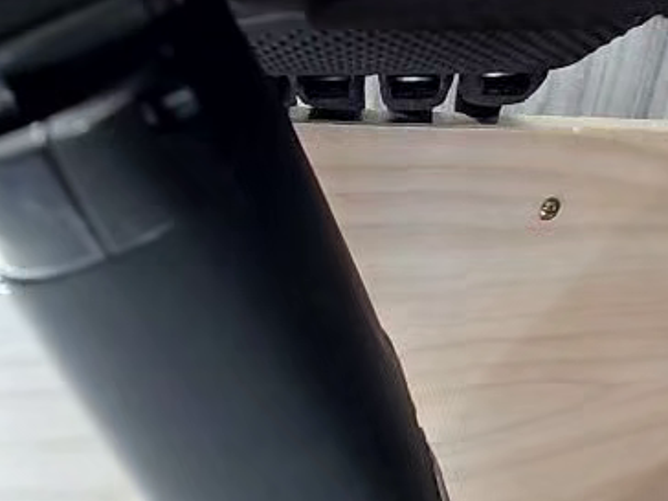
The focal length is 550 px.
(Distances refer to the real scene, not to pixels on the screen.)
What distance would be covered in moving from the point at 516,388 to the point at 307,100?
0.140 m

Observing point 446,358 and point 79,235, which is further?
point 446,358

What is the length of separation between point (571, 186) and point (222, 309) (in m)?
0.148

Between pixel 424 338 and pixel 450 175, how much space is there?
0.193 feet

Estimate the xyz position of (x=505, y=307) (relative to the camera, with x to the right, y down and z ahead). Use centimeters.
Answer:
(6.0, 2.0, 19.1)

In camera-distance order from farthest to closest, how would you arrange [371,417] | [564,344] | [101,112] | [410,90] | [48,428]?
[564,344] → [48,428] → [410,90] → [371,417] → [101,112]

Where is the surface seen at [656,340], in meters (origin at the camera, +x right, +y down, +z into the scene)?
(0.140, 0.039, 0.235)

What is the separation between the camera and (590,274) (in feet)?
0.638

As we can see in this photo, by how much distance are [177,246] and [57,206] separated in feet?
0.034

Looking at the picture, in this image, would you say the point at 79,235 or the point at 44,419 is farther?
the point at 44,419

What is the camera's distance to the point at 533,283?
7.41 inches

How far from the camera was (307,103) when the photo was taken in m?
0.143

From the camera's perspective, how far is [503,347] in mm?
201

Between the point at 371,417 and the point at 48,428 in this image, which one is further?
the point at 48,428

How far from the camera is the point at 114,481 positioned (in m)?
0.175

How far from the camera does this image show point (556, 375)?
8.85 inches

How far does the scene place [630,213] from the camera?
7.35 inches

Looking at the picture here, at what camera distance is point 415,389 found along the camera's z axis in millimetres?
197

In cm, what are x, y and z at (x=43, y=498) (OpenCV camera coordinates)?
(-8.6, 7.4, 17.0)

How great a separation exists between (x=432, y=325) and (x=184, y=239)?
0.466 feet

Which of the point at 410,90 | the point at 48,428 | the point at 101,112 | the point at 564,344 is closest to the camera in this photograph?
the point at 101,112

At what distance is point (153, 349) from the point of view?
0.178 feet
